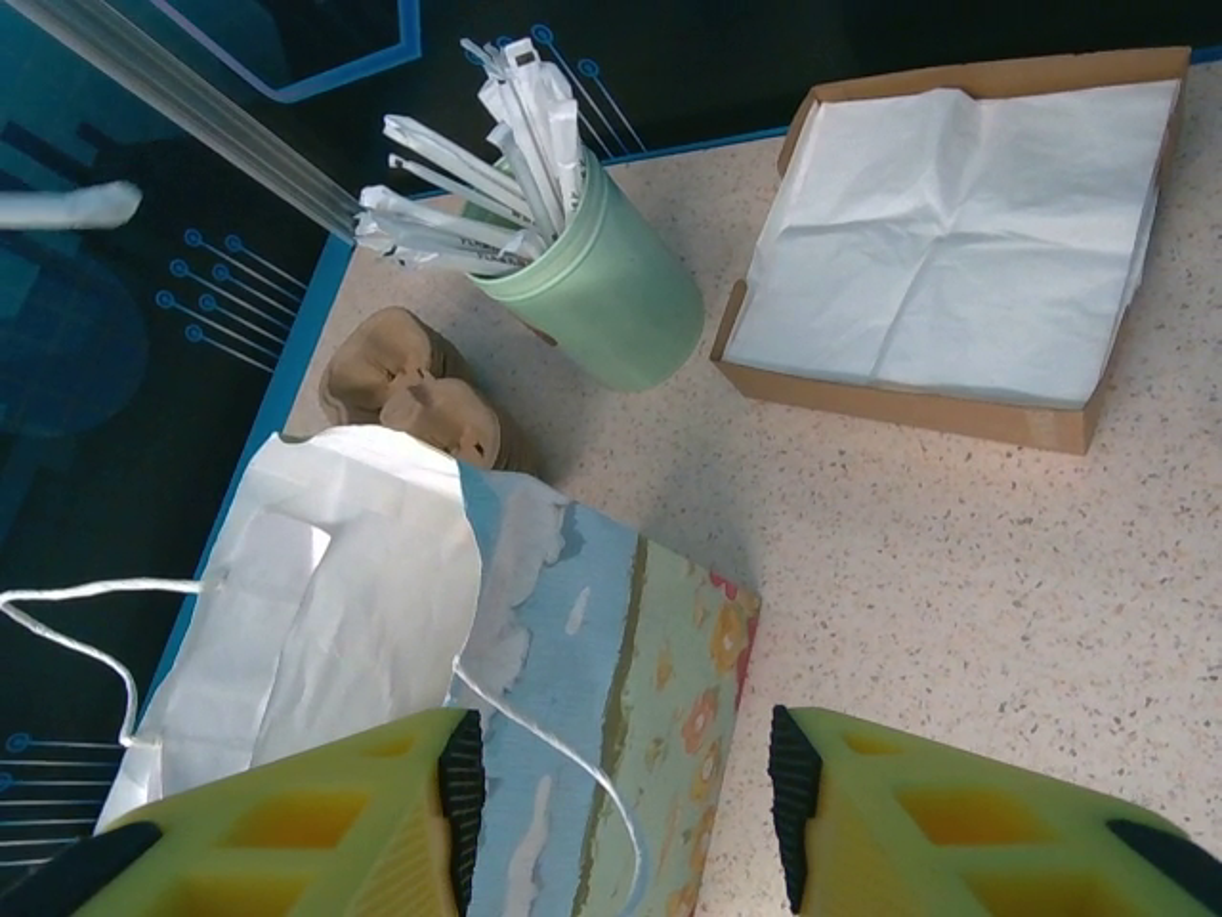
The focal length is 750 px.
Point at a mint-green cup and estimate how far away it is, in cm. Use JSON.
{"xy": [608, 291], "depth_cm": 46.8}
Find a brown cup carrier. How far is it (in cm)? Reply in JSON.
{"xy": [405, 396], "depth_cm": 55.2}
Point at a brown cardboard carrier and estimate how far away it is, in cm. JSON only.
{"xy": [1045, 428], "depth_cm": 37.3}
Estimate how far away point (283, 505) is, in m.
0.33
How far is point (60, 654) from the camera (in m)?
0.72
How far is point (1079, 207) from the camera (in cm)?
38.6
